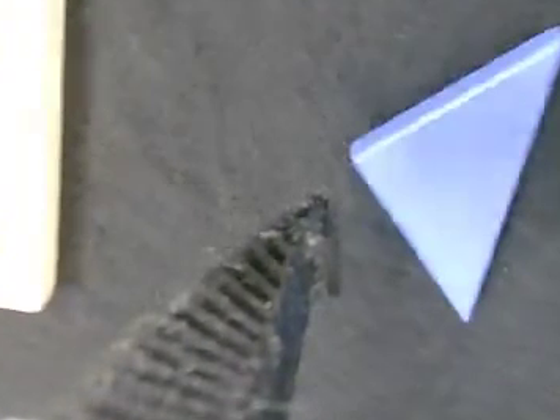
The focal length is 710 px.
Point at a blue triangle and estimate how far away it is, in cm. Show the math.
Location: (466, 158)
Edge pixels: (381, 125), (520, 175)
Apparent size = sqrt((520 - 381)^2 + (175 - 125)^2) = 148 px
True size ≈ 3.1 cm
Distance from the camera = focal length * true size / apparent size = 710 * 3.1 / 148 = 14.9 cm
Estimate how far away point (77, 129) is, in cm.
14.8
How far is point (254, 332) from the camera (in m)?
0.10
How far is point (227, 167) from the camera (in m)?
0.15
